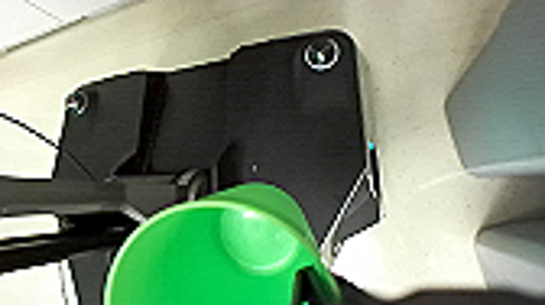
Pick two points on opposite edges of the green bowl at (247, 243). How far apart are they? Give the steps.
Real size ≈ 8.7 cm
Endpoints: (124, 243), (316, 243)
Apparent size = 316 - 124 = 192 px
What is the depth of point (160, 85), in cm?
63.1
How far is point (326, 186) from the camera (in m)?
0.425
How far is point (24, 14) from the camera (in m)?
0.957
